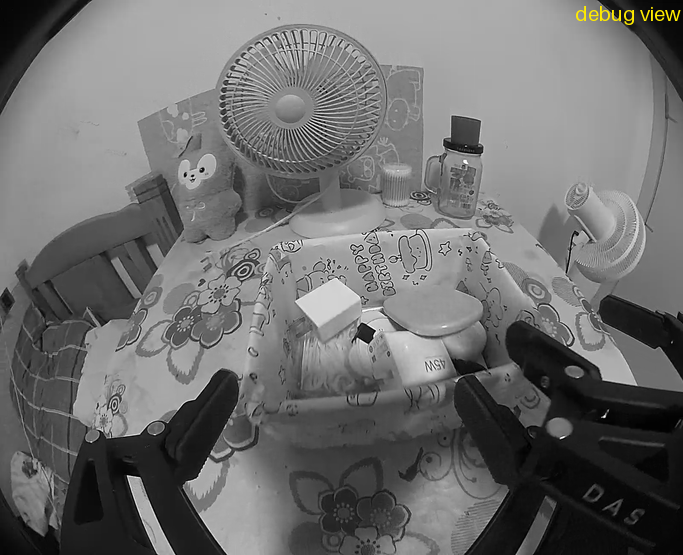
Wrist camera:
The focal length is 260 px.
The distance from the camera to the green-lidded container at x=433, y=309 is 20.7 centimeters.
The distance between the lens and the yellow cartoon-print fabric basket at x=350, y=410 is 11.9 centimeters.
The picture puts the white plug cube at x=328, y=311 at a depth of 21.6 centimeters.
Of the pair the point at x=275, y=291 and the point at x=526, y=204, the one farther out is the point at x=526, y=204.
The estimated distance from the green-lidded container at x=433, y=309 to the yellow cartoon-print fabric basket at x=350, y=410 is 12.1 centimeters.
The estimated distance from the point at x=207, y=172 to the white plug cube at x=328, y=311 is 36.9 centimeters.
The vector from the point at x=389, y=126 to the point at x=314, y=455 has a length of 54.9 centimeters.
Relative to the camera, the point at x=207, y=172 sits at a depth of 38.2 centimeters.
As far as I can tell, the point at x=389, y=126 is 44.0 centimeters from the camera.
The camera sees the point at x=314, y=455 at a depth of 18.6 centimeters.
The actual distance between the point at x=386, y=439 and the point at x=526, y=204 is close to 73.1 centimeters.
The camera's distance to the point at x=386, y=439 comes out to 17.1 centimeters.
